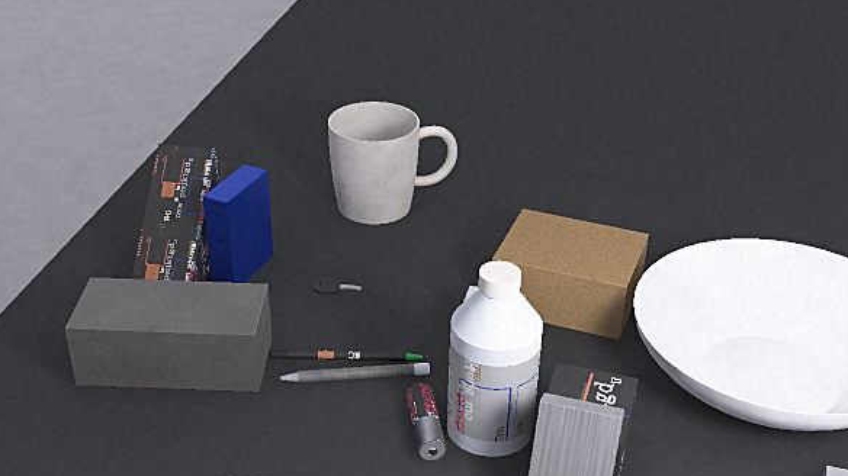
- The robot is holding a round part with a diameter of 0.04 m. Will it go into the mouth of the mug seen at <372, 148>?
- yes
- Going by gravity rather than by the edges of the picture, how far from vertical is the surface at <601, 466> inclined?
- 20°
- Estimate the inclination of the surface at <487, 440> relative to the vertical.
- 1°
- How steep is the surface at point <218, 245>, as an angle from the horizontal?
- 90°
